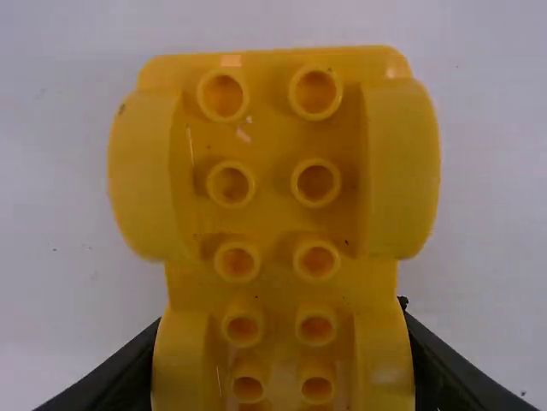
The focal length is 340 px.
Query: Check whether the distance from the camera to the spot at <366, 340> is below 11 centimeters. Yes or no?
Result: Yes
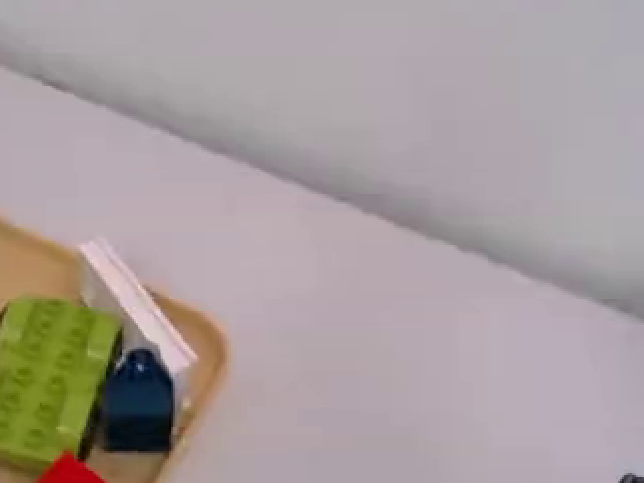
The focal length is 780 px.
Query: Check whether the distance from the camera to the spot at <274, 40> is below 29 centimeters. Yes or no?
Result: No
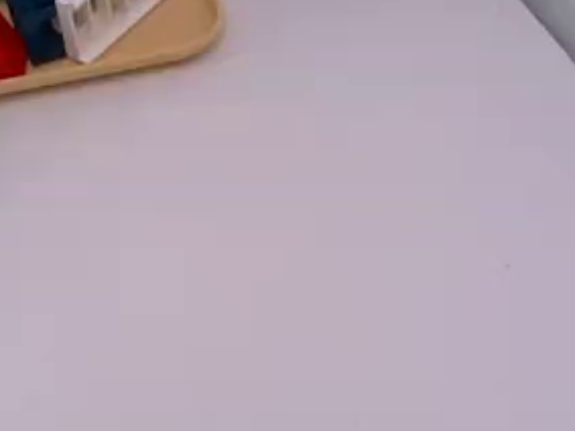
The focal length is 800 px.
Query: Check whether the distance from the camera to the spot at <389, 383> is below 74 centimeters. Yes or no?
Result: Yes
